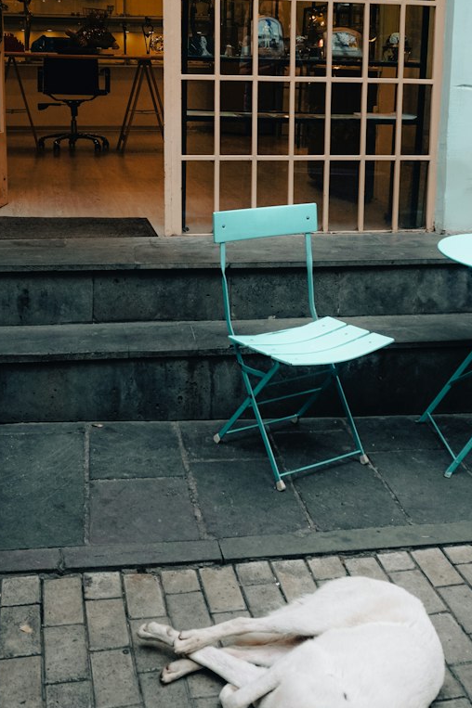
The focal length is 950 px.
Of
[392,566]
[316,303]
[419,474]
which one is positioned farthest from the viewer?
[316,303]

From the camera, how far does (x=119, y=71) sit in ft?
40.7

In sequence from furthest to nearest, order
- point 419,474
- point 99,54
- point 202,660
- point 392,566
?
1. point 99,54
2. point 419,474
3. point 392,566
4. point 202,660

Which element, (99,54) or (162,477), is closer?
(162,477)

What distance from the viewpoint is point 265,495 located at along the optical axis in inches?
149

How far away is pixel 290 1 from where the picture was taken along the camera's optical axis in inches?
199

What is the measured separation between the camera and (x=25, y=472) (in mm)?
3905

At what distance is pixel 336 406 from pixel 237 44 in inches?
83.3

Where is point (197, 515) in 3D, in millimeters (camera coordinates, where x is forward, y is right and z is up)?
(3629, -138, -586)

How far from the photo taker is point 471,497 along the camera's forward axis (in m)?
3.81

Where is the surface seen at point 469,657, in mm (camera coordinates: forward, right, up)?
(2920, 695, -889)

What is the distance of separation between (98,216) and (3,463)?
7.47 feet

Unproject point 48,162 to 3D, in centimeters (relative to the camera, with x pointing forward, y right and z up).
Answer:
(869, -172, 176)

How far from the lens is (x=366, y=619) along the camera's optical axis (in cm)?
276

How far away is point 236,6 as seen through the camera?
200 inches

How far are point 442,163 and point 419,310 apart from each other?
0.91 metres

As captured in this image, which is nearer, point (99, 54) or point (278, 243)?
point (278, 243)

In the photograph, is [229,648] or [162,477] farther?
[162,477]

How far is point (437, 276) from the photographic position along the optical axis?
491 cm

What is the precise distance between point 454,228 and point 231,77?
1527 mm

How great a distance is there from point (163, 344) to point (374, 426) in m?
1.05

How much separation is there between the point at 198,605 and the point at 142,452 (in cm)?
109

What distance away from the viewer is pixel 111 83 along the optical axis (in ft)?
40.3
